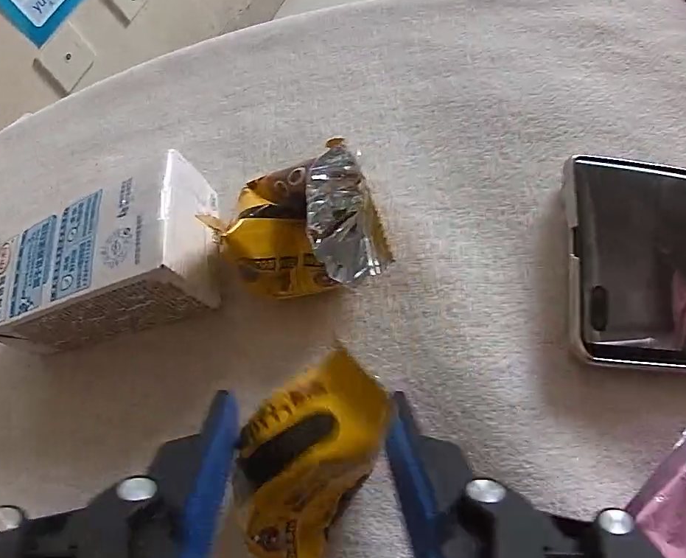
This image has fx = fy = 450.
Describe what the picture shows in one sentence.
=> A gripper with blue-lined fingers is at a yellow packet on a pale cloth surface, with another yellow packet, a white and blue box, a dark rectangular object with a light rim and something pink nearby.
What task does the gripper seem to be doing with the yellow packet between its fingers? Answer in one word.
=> Grasping
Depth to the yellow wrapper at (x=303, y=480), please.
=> 9.7 cm.
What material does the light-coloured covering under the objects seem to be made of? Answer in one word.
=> Fabric
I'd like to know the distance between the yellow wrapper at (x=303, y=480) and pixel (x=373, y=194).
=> 10.8 cm.
